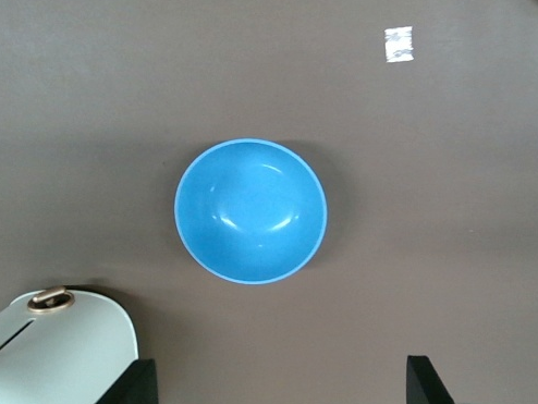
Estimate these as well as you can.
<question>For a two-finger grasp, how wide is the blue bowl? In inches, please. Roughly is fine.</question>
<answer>5 inches</answer>
